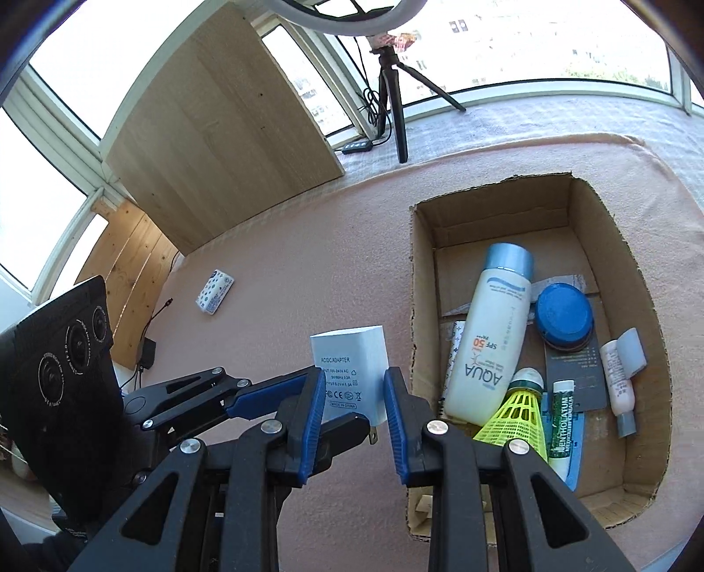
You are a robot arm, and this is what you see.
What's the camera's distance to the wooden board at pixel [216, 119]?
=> 36.6 centimeters
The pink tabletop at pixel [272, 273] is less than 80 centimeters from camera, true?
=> yes
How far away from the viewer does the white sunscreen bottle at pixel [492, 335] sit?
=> 17.0 centimeters
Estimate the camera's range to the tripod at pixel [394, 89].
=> 31.1 centimeters
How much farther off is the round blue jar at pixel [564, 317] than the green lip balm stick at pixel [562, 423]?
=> 3.3 centimeters
